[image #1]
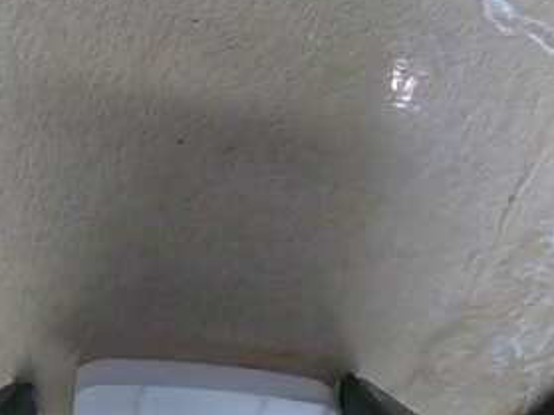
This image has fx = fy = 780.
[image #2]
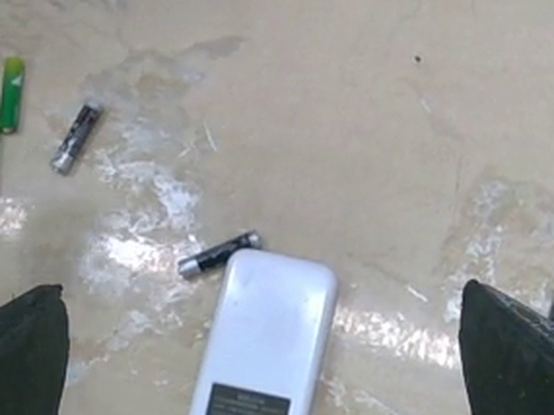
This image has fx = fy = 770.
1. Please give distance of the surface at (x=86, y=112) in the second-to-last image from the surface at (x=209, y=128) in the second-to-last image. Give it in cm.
1.8 centimeters
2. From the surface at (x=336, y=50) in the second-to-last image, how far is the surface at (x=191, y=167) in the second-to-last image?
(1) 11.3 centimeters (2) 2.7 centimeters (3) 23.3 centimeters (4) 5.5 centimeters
2
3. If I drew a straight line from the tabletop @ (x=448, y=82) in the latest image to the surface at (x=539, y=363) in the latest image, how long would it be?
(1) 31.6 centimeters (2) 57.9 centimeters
1
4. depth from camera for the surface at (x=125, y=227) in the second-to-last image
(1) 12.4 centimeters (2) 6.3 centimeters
1
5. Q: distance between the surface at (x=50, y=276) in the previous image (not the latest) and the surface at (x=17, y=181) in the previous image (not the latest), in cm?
1.9 centimeters
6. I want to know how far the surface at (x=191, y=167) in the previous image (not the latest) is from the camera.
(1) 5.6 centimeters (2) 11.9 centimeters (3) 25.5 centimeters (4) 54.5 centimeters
2
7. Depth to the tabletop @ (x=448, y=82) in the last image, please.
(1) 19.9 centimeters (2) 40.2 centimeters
2
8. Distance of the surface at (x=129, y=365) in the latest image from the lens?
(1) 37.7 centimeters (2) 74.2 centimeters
1
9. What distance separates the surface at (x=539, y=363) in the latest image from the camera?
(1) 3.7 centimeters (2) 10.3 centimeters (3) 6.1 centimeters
2
